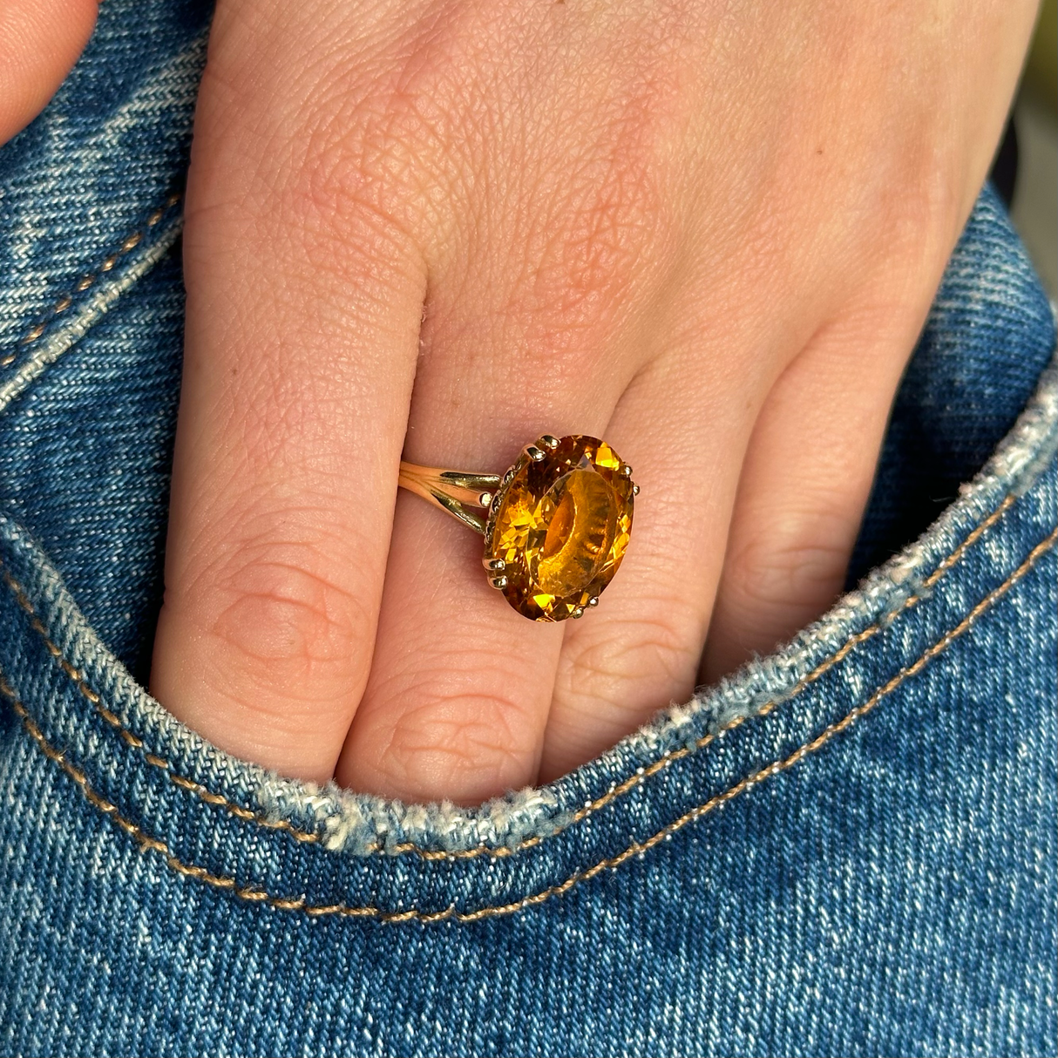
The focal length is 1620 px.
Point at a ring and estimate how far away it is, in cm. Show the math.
Location: (543, 520)
Opposite edges: (401, 474), (623, 548)
Apparent size = sqrt((623 - 401)^2 + (548 - 474)^2) = 234 px
Real size: about 2.0 cm
Distance = focal length * real size / apparent size = 1620 * 2.0 / 234 = 13.8 cm
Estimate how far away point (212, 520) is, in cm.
13.3
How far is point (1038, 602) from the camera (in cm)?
15.0
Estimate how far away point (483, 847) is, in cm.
13.3
